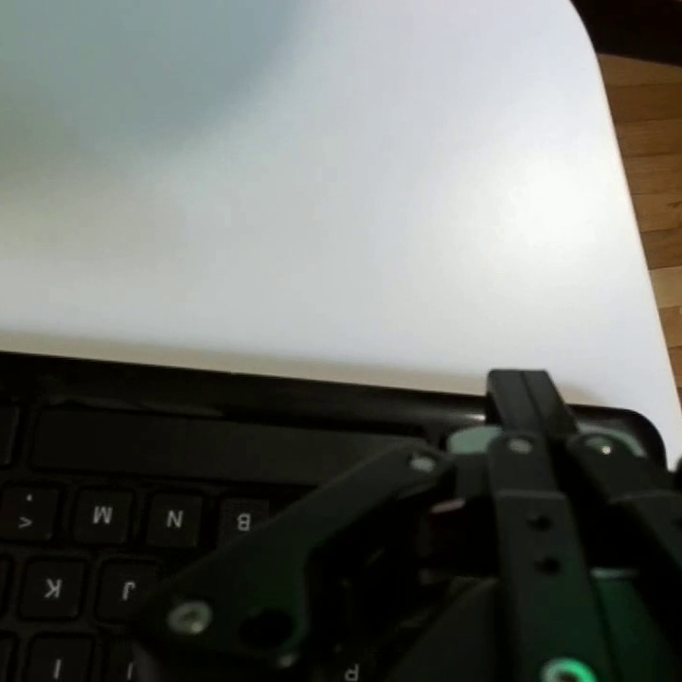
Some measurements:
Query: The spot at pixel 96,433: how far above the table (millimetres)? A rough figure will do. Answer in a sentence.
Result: Its height is 17 millimeters.
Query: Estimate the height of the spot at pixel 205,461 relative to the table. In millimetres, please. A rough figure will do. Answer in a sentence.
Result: Its height is 17 millimeters.
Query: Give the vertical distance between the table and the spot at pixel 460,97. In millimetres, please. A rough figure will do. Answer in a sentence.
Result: Its height is 0 millimeters.
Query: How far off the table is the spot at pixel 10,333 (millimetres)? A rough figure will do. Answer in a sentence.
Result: Its height is 0 millimeters.
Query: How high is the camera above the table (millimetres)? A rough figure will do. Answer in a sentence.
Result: It's 226 millimeters up.
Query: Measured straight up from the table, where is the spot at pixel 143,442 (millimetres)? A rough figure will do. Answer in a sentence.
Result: It's 17 millimeters up.
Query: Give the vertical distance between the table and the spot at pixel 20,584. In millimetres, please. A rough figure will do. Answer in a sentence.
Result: Its height is 17 millimeters.
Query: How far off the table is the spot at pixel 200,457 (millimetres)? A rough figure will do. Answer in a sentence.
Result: It's 17 millimeters up.
